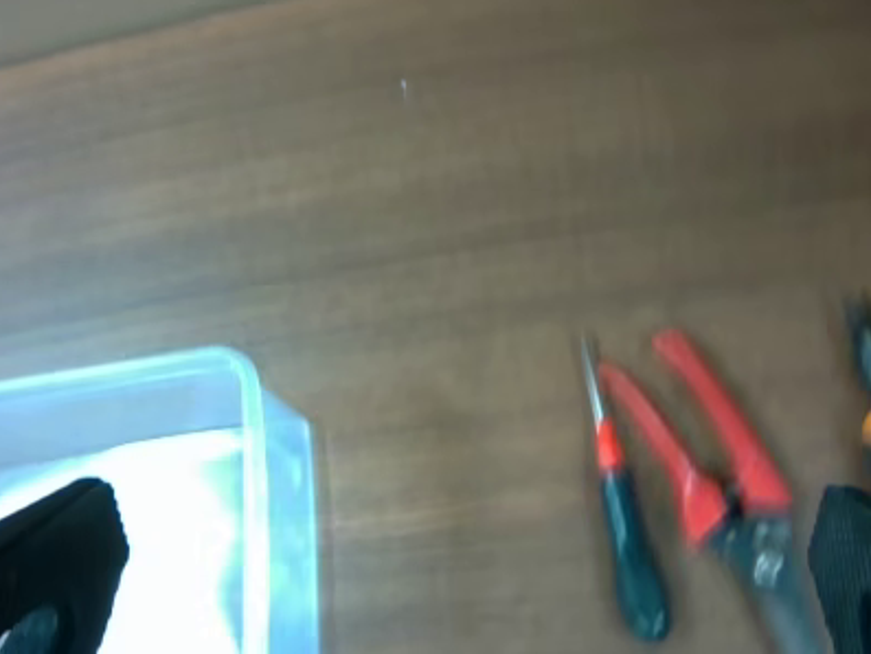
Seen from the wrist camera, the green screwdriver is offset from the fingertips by 3.0 in to the right.
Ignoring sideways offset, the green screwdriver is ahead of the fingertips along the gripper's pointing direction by 6.0 in.
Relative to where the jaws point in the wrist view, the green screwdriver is 8.1 in down.
